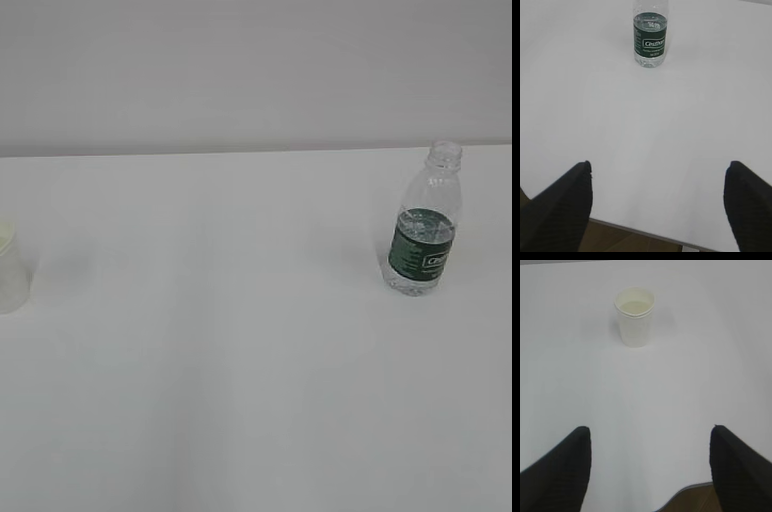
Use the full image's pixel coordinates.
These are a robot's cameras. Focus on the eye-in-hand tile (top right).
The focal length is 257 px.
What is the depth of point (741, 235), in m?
0.102
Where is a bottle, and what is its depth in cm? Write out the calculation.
Pixel: (649, 39)
Endpoints: (633, 34), (666, 34)
Size in pixels = 666 - 633 = 33 px
True size ≈ 5.7 cm
Distance from the camera = focal length · true size / size in pixels = 257 · 5.7 / 33 = 44.4 cm
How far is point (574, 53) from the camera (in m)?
0.506
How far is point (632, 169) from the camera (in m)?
0.364
